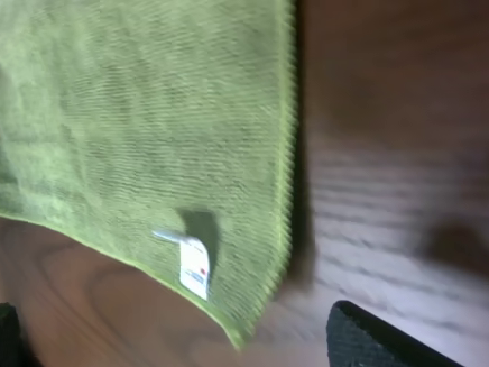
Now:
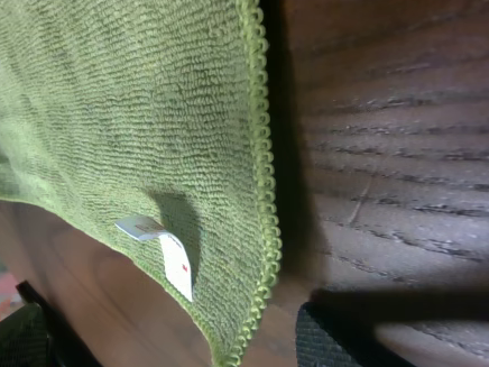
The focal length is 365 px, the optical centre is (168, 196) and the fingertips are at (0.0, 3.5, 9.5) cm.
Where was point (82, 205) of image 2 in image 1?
[108, 222]
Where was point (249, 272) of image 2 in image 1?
[263, 268]
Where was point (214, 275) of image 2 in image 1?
[229, 275]
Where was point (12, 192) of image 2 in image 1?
[15, 210]
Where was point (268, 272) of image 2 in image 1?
[280, 265]
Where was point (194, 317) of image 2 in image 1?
[208, 310]
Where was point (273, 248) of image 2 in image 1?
[285, 249]
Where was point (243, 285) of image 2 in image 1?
[257, 278]
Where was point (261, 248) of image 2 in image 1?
[275, 250]
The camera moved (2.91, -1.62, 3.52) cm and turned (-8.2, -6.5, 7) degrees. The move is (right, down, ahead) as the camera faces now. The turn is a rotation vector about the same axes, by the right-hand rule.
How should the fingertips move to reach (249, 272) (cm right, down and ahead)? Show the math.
Same point in image 1: (263, 268)
Lens distortion: small
With the camera's turn undone = (263, 268) rotated by (8.2, 6.5, -7) degrees = (312, 202)
Shift in y = 202 - 272 = -70 px
Pixels from centre = 202 - 196 = 6 px
Depth = (focal length * move down - pixels from centre * move ahead) / shift = (365 * (-1.62) - 6 * 3.52) / (-70) = (-591.3 - 21.12) / (-70) = -612.42 / (-70) = 8.7 cm
Right of the camera = (x - centre x) * depth / focal length = (249 - 168) * 8.7 / 365 = 1.9 cm
Down from the camera = (y - centre y) * depth / focal length = (272 - 196) * 8.7 / 365 = 1.8 cm
Offset = (right, down, depth) - fingertips = (1.9, 1.8, 8.7) - (0.0, 3.5, 9.5) = (1.9, -1.7, -0.8) cm
Would the fingertips close on that exact spot? no
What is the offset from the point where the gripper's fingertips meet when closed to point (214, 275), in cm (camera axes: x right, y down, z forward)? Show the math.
Same point in image 1: (229, 275)
Lens distortion: small
With the camera's turn undone = (229, 275) rotated by (8.2, 6.5, -7) degrees = (277, 212)
Shift in x = 277 - 214 = 63 px
Pixels from centre = 277 - 168 = 109 px
Depth = (focal length * move right - pixels from centre * move ahead) / shift = (365 * 2.91 - 109 * 3.52) / 63 = (1062.15 - 383.68) / 63 = 678.47 / 63 = 10.8 cm
Right of the camera = (x - centre x) * depth / focal length = (214 - 168) * 10.8 / 365 = 1.4 cm
Down from the camera = (y - centre y) * depth / focal length = (275 - 196) * 10.8 / 365 = 2.3 cm
Offset = (right, down, depth) - fingertips = (1.4, 2.3, 10.8) - (0.0, 3.5, 9.5) = (1.4, -1.2, 1.3) cm
Would the fingertips close on that exact spot? no
